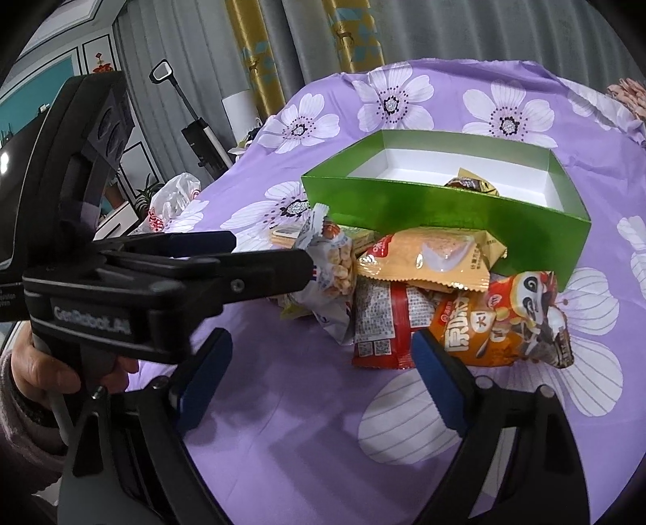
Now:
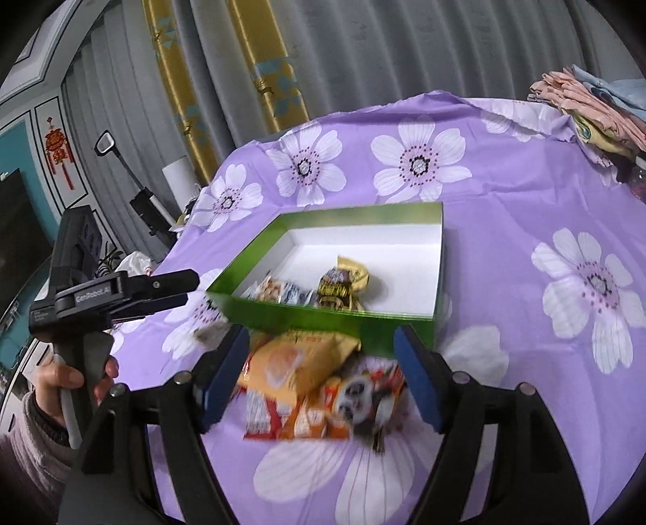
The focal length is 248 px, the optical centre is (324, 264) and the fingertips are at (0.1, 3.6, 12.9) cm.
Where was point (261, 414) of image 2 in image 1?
[382, 327]
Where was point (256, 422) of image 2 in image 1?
[371, 340]
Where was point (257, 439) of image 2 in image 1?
[371, 364]
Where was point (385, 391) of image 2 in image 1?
[548, 298]
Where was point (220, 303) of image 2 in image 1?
[320, 188]
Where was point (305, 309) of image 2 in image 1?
[448, 191]
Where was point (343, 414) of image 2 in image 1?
[528, 310]
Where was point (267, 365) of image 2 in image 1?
[424, 243]
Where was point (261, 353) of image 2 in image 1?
[404, 235]
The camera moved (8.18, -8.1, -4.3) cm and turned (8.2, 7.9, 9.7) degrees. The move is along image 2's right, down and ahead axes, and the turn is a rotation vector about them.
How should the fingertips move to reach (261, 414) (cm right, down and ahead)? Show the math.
Same point in image 1: (382, 327)
Lens distortion: too large to triangulate
Depth by eye ≈ 19.2 cm
Right of the camera ≈ -5.8 cm
Down from the camera ≈ 13.7 cm
From the fingertips = (right, down, depth) - fingertips = (-5.8, 13.7, 19.2) - (0.1, 3.6, 12.9) = (-5.9, 10.1, 6.3) cm
Would the fingertips close on that exact spot? no
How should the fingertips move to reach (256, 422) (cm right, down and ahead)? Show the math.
Same point in image 1: (371, 340)
Lens distortion: too large to triangulate
Depth by eye ≈ 19.0 cm
Right of the camera ≈ -6.3 cm
Down from the camera ≈ 14.7 cm
From the fingertips = (right, down, depth) - fingertips = (-6.3, 14.7, 19.0) - (0.1, 3.6, 12.9) = (-6.4, 11.1, 6.1) cm
Would the fingertips close on that exact spot? no
